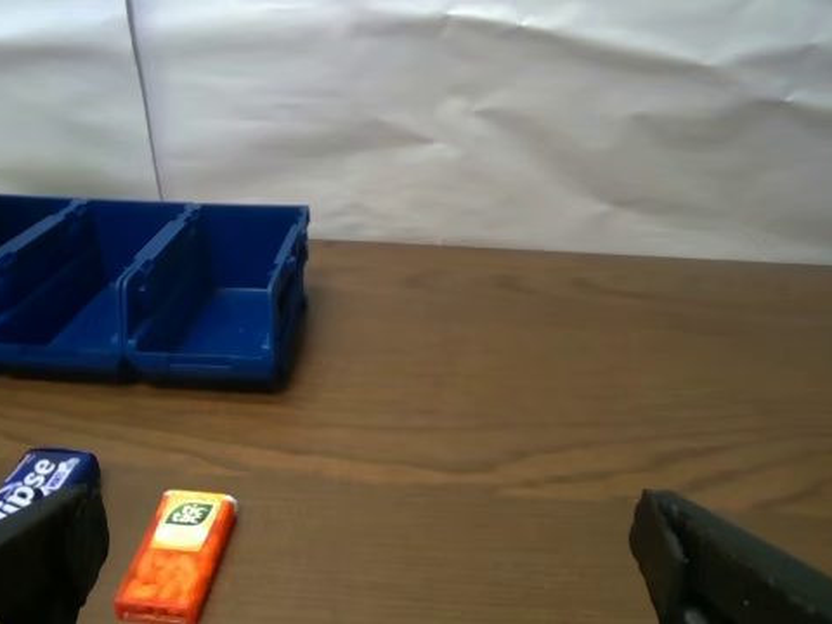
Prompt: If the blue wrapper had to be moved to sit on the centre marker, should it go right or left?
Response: Right.

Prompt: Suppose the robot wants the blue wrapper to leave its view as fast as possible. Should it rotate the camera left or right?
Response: Right.

